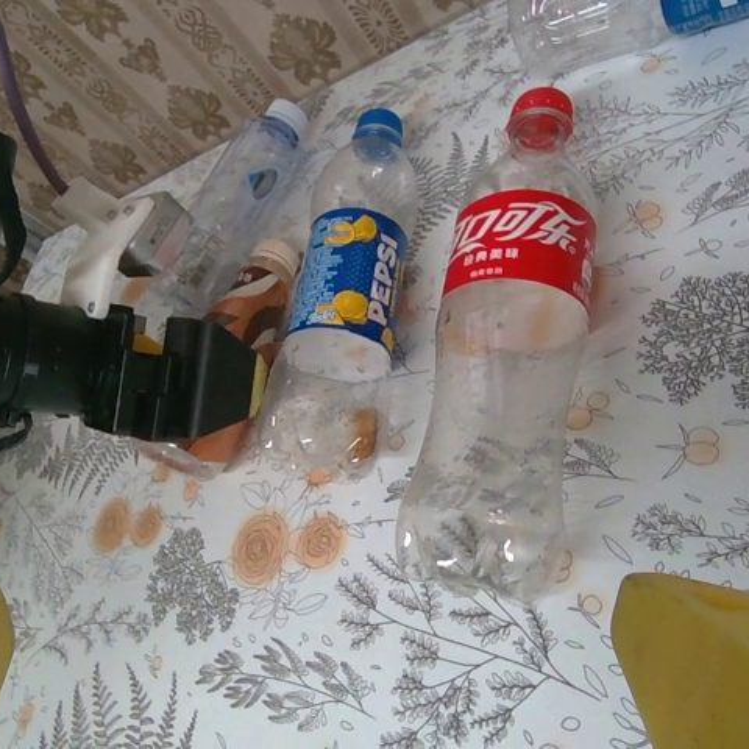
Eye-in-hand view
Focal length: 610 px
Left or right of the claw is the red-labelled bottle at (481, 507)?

Right.

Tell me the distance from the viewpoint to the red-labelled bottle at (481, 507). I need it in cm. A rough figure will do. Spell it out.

Twenty-three centimetres.

